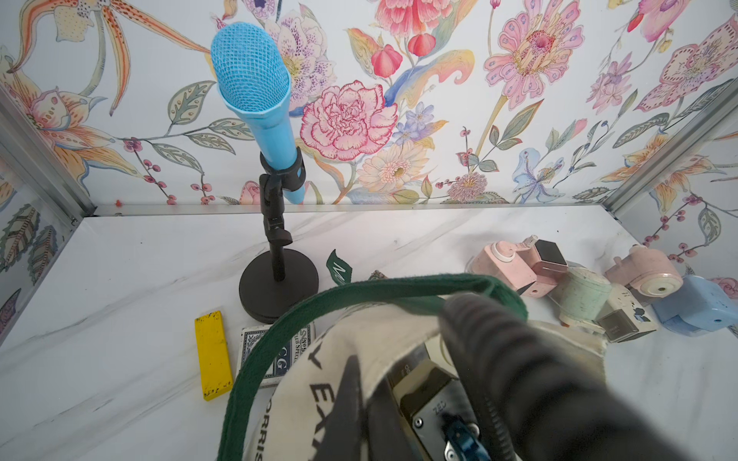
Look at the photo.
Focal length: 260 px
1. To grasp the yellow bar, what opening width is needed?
Somewhere near 3.3 cm.
